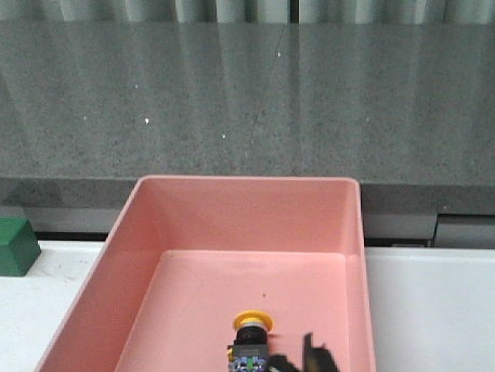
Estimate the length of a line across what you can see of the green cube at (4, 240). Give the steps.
True span ≈ 6.4 cm
Endpoints: (4, 218), (4, 274)
Span in pixels = 274 - 218 = 56 px
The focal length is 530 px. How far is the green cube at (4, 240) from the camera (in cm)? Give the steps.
Depth = focal length · true span / span in pixels = 530 · 6.4 / 56 = 60.6 cm
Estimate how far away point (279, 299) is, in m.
0.568
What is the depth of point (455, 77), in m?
0.831
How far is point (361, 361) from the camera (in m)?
0.420
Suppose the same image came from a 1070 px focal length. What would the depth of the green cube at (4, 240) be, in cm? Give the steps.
Depth = focal length · true span / span in pixels = 1070 · 6.4 / 56 = 122.3 cm
